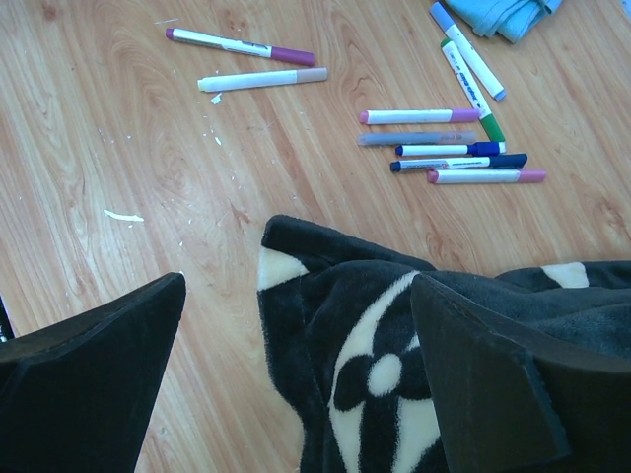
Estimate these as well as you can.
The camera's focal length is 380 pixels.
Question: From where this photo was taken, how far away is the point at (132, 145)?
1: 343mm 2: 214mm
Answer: 1

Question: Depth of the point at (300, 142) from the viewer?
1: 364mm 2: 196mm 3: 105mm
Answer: 1

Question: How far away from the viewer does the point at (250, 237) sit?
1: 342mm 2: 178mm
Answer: 1

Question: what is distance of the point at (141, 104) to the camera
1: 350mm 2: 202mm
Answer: 1

